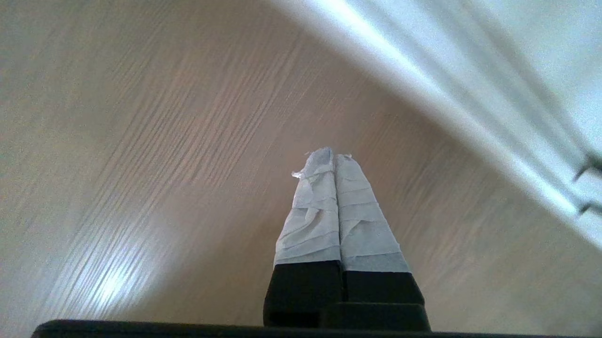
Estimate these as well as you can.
### Say the depth of the surface at x=415, y=80.
31.5 cm

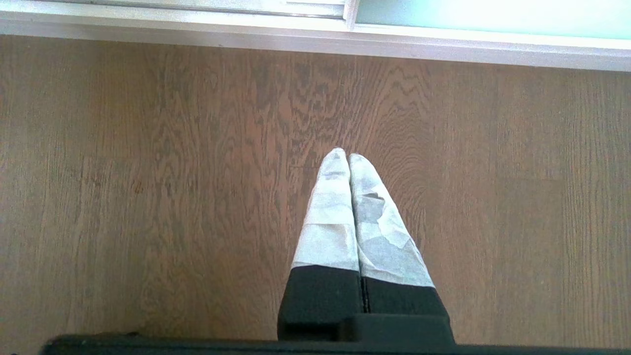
### Say the depth of the surface at x=358, y=15.
48.2 cm

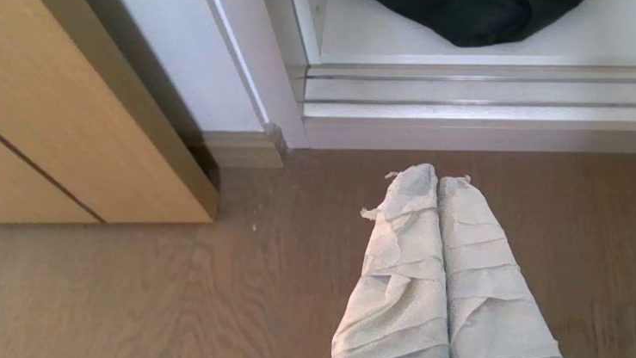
### Say the depth of the surface at x=457, y=40.
74.1 cm

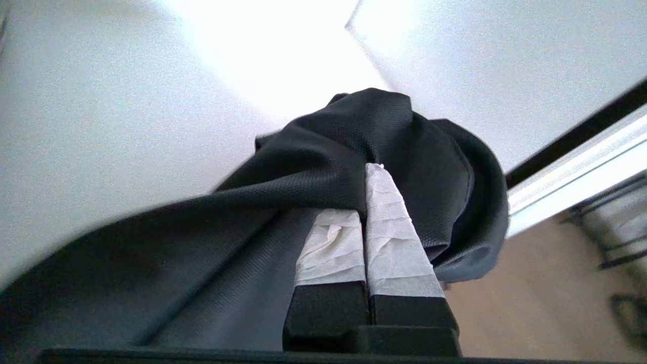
### Say the depth of the surface at x=312, y=99.
63.4 cm

